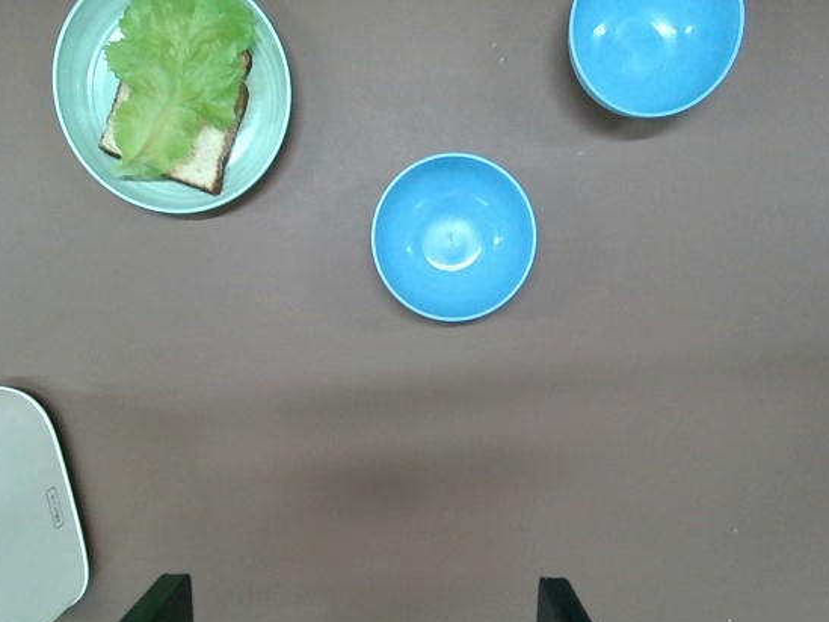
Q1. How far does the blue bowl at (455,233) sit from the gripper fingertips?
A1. approximately 39.2 cm

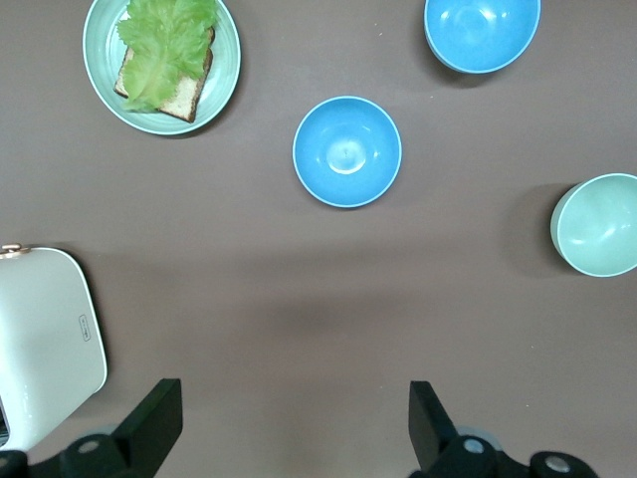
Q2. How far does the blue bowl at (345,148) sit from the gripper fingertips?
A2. approximately 39.3 cm

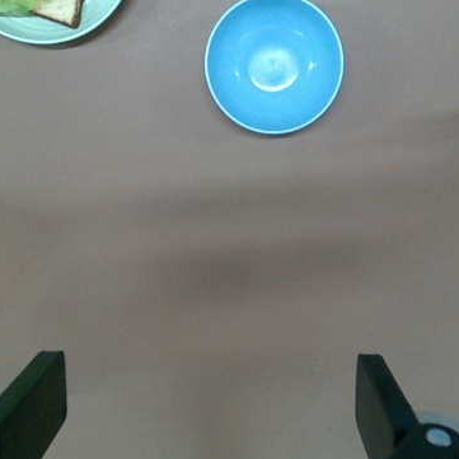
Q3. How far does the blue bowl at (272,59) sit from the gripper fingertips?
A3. approximately 39.2 cm

